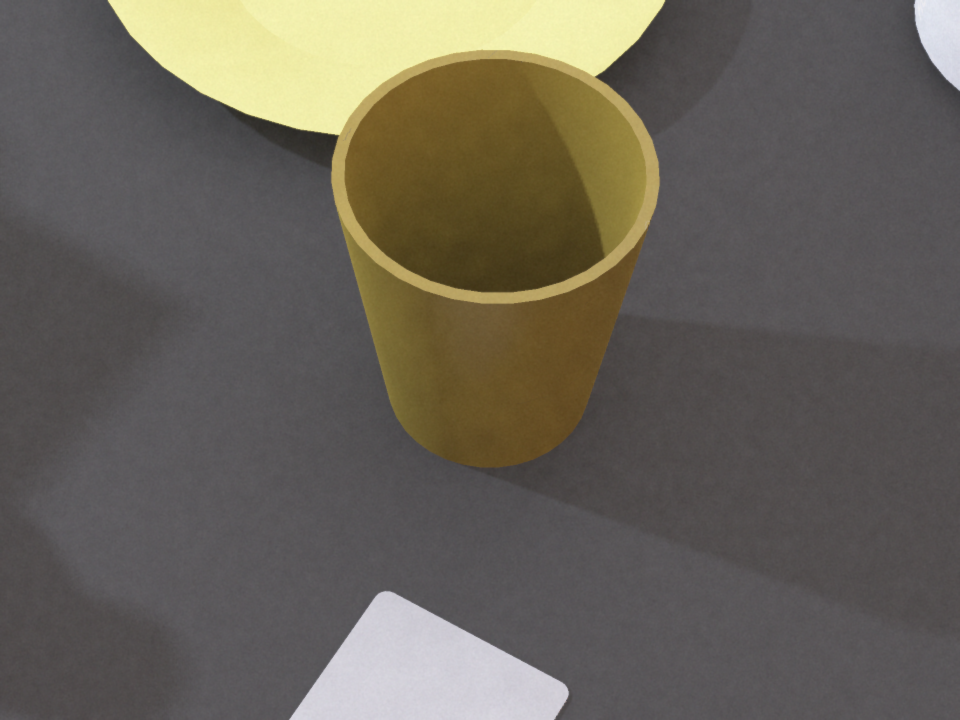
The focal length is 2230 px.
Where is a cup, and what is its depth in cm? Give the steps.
Position in the image: (493, 219)
Opposite edges: (460, 52), (567, 436)
Apparent size = √((567 − 460)² + (436 − 52)²) = 399 px
Actual size ≈ 10.3 cm
Distance from the camera = focal length × actual size ÷ apparent size = 2230 × 10.3 ÷ 399 = 57.6 cm
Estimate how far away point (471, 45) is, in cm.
64.8
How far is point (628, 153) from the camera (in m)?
0.53
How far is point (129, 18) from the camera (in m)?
0.63
